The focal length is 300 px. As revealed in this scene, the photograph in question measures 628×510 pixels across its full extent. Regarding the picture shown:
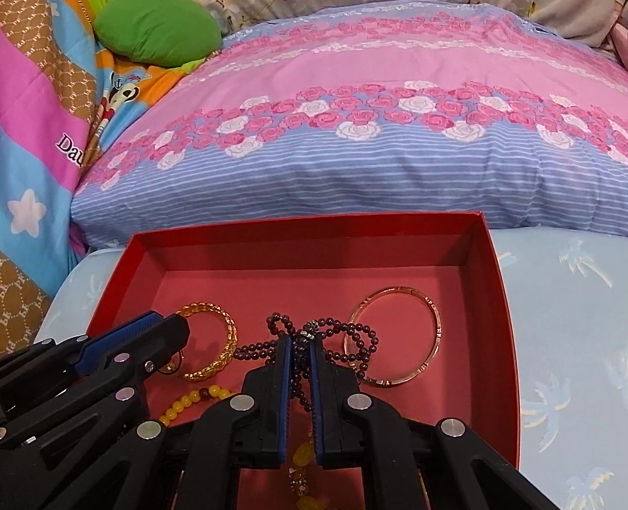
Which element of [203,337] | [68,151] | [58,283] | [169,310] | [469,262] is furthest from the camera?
[68,151]

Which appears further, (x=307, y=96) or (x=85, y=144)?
(x=85, y=144)

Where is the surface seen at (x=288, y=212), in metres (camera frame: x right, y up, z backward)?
(-0.022, 0.037, -0.258)

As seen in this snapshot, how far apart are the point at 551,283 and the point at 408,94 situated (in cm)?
22.9

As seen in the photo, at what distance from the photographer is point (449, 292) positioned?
0.563 ft

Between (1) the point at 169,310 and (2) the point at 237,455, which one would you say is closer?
(2) the point at 237,455

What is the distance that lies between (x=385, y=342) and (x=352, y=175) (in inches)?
5.03

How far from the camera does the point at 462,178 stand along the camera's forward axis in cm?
20.5

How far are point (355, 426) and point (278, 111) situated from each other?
0.310m

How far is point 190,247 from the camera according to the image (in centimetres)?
20.6

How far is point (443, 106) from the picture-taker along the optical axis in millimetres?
249

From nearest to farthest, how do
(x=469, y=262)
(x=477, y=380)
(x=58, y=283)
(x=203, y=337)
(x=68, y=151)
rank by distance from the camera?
(x=477, y=380) → (x=469, y=262) → (x=203, y=337) → (x=58, y=283) → (x=68, y=151)

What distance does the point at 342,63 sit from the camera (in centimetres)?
37.2

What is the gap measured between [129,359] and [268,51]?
0.626 m

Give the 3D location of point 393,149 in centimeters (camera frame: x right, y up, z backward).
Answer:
(6.3, 8.2, -21.9)

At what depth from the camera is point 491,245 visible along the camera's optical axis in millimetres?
130

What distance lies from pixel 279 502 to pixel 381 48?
56.3 centimetres

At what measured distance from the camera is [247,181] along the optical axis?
247 millimetres

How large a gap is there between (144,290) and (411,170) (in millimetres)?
228

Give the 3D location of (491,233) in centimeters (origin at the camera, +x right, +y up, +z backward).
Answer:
(13.0, 1.7, -19.3)

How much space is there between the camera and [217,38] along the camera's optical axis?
0.628 m

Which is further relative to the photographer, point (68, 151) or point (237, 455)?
point (68, 151)

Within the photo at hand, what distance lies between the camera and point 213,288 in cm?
21.4
